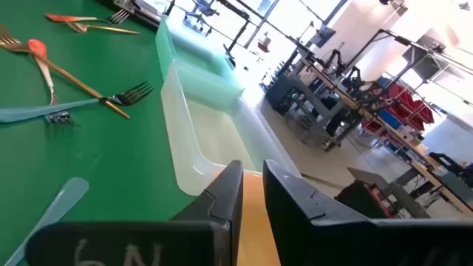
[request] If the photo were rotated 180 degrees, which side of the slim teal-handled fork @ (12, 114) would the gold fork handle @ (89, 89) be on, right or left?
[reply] left
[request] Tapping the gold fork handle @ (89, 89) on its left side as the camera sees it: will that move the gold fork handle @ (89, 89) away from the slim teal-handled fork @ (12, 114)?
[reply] yes
